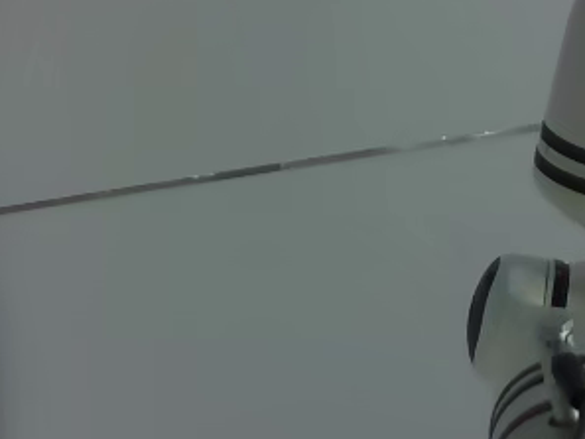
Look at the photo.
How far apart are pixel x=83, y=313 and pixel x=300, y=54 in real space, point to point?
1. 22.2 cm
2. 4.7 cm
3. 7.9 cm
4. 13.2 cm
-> 1. 22.2 cm
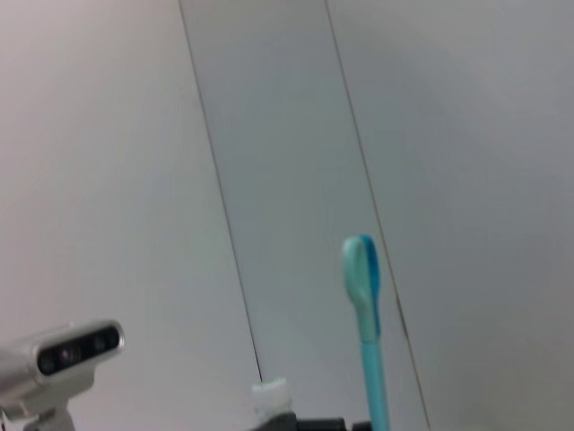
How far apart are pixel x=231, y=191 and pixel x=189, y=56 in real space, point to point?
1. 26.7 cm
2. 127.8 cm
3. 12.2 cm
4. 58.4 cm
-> 1. 26.7 cm
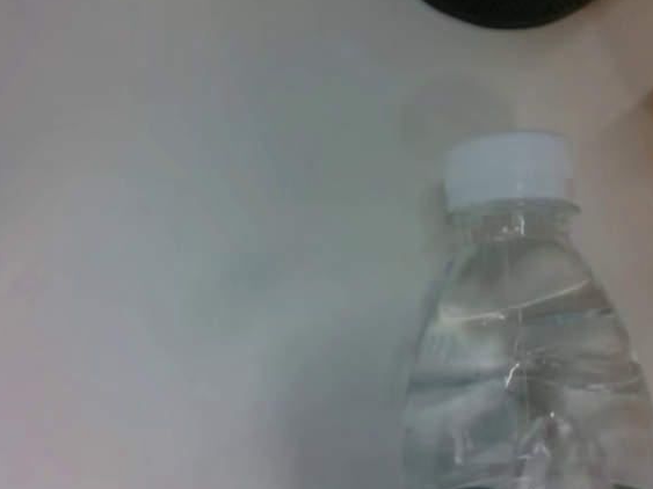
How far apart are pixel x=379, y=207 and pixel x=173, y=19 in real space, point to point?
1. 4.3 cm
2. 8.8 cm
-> 2. 8.8 cm
